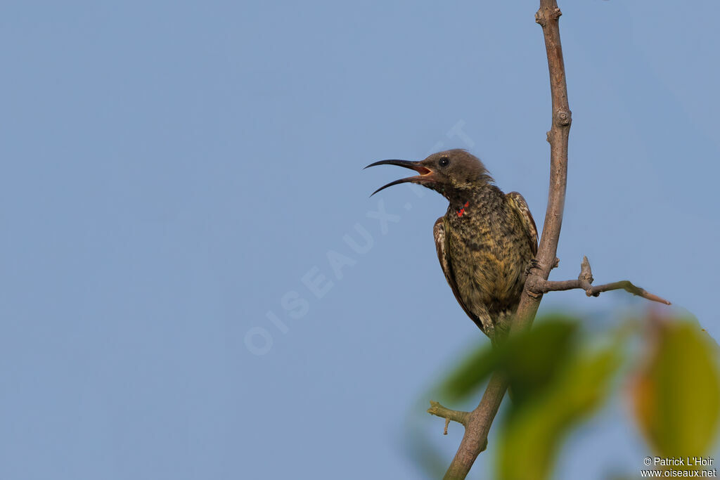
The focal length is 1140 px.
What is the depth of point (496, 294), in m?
0.454
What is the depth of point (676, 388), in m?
0.206
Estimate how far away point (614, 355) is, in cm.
20.9
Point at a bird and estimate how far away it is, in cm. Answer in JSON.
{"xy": [477, 237], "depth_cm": 45.2}
